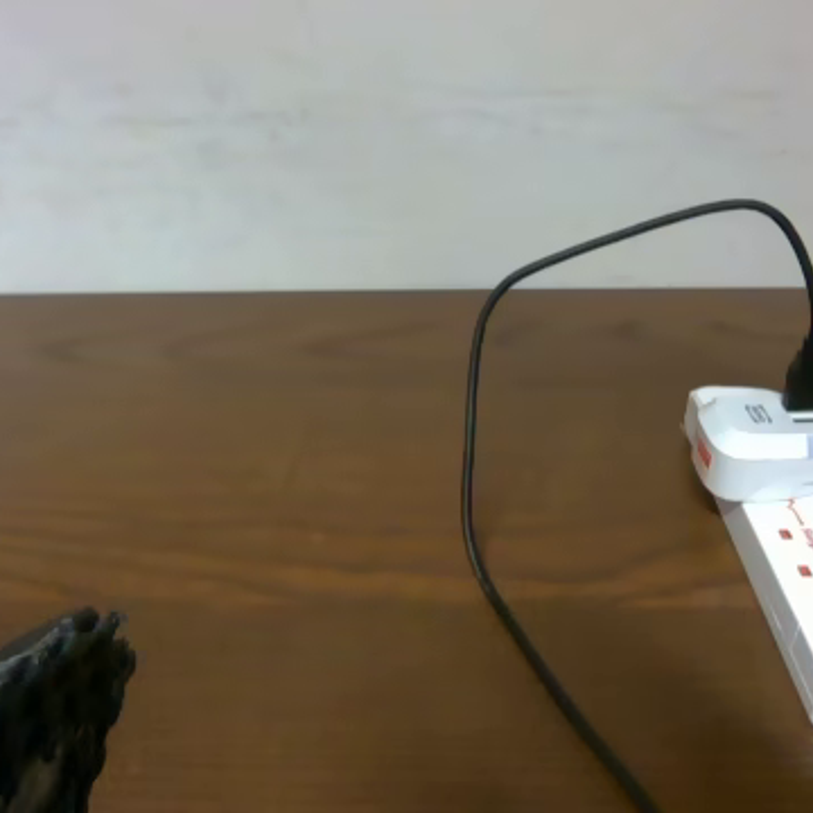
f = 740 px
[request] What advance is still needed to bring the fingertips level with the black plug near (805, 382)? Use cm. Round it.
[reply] roughly 24cm
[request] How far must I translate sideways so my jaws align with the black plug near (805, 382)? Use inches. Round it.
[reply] right 6in
